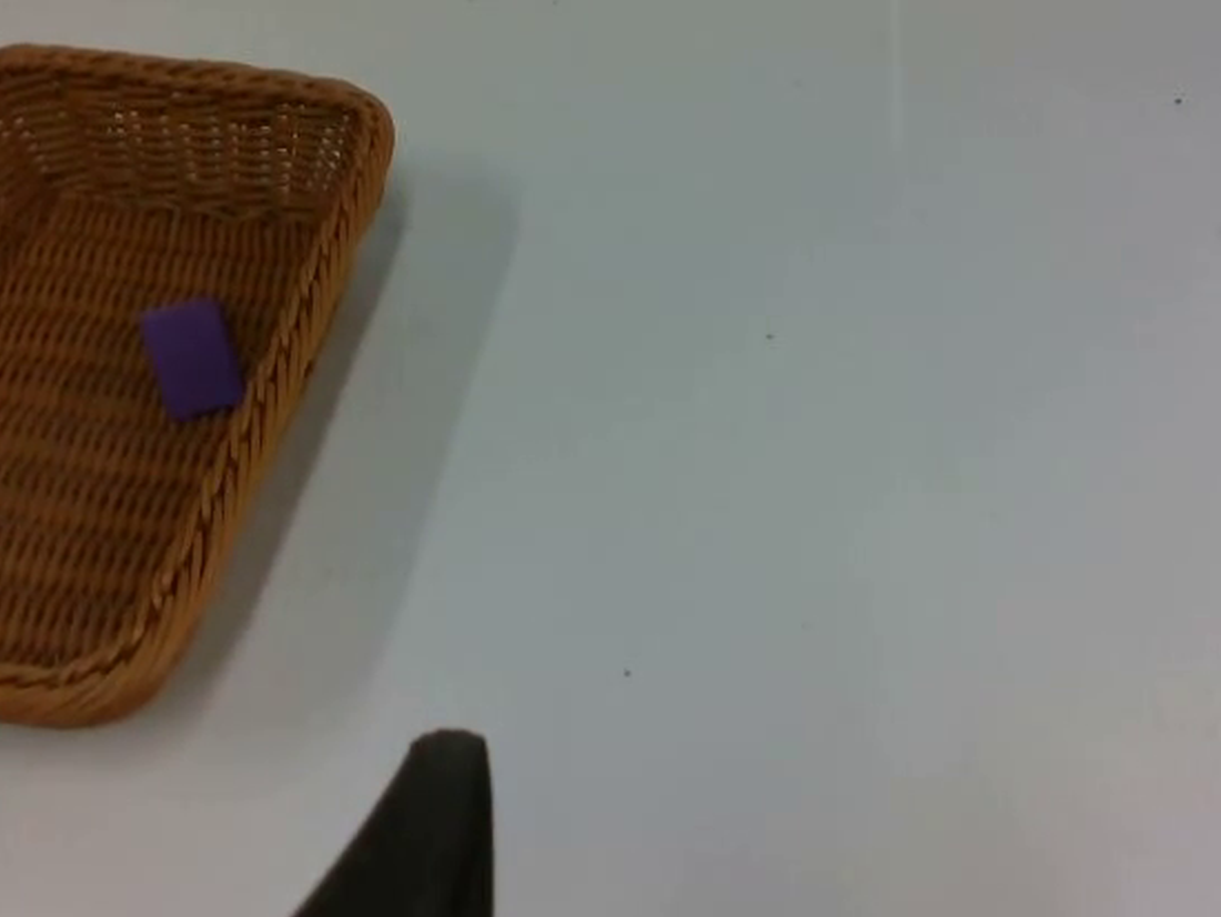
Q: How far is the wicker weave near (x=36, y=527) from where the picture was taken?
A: around 19.1 inches
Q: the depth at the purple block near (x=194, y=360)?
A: around 20.1 inches
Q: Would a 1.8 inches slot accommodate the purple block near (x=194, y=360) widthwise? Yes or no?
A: yes
